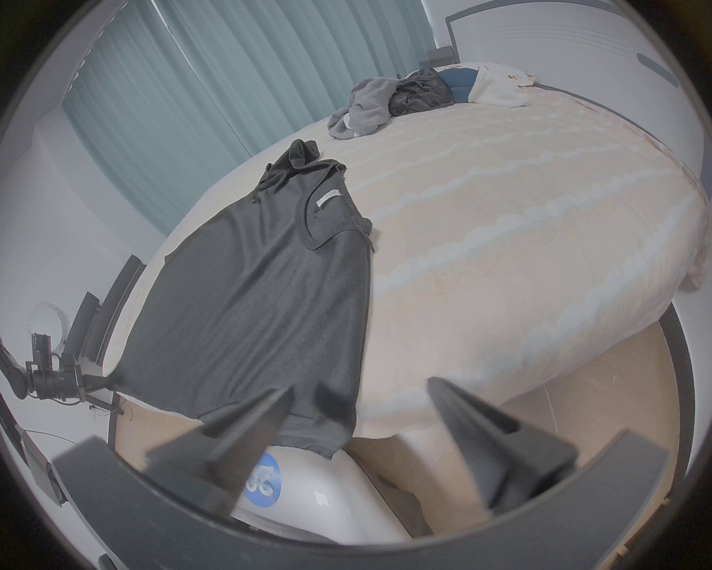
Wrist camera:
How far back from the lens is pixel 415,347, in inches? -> It's 4.0 inches away.
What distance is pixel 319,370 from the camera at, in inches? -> That's 4.3 inches.
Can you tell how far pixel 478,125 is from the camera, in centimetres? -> About 23.0 centimetres.
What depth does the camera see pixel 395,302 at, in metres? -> 0.119 metres or so.
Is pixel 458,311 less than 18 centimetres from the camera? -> yes
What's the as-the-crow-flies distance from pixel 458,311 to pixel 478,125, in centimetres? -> Somewhere around 34.7 centimetres.
